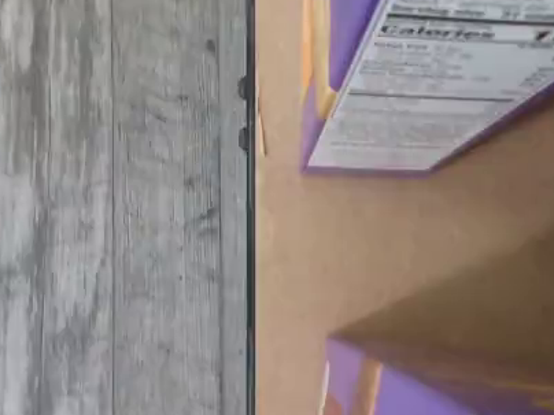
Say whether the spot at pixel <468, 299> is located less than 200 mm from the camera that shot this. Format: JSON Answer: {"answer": false}
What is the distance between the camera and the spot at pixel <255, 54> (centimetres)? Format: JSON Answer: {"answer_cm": 31.2}
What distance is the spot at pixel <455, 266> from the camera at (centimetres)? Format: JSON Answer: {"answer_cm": 30.3}
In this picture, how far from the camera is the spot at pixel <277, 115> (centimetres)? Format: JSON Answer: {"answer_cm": 30.9}
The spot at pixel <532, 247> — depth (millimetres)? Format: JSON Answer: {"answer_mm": 304}
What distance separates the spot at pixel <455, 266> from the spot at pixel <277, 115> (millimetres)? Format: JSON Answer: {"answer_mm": 87}
